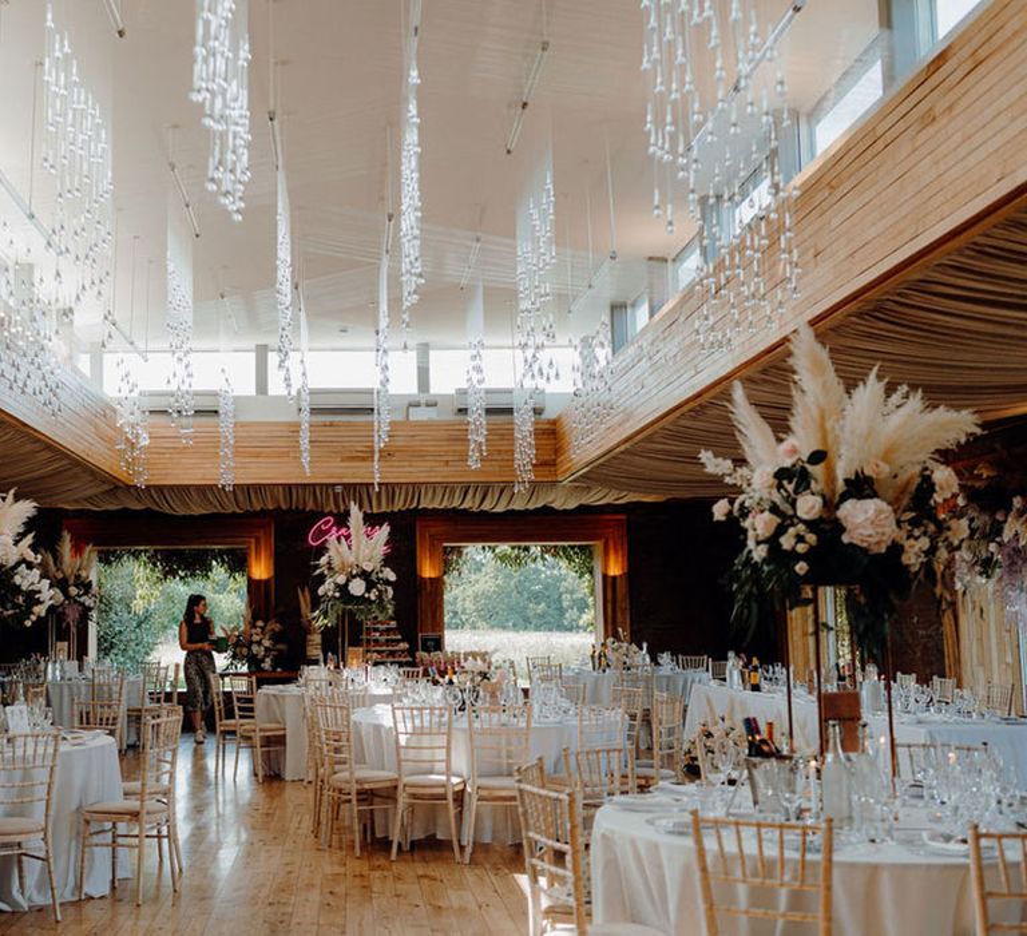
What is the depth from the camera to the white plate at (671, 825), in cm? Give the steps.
Edge pixels: (646, 823), (692, 823)
Real span parallel to the image plane ~ 16.9 cm
Span in pixels = 692 - 646 = 46 px
Focal length ~ 1210 px
Distance = focal length * real span / span in pixels = 1210 * 16.9 / 46 = 444.5 cm
